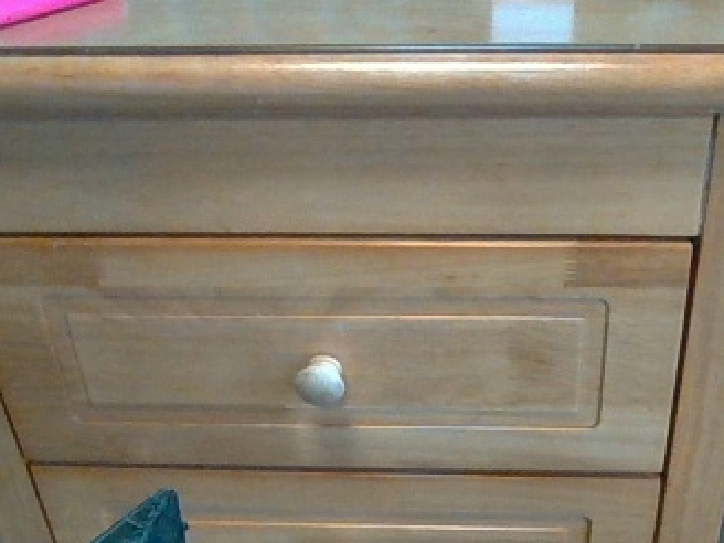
the surface at column 385, row 133 camera range	15.8 inches
camera-to-pink marker at column 18, row 3 distance	18.0 inches
deeper of the surface at column 572, row 204 and the surface at column 451, row 530	the surface at column 451, row 530
measured depth of the surface at column 16, row 82	15.8 inches
the surface at column 29, row 80 compared to the surface at column 508, row 405, nearer	the surface at column 29, row 80
camera range to the surface at column 491, row 345	17.8 inches
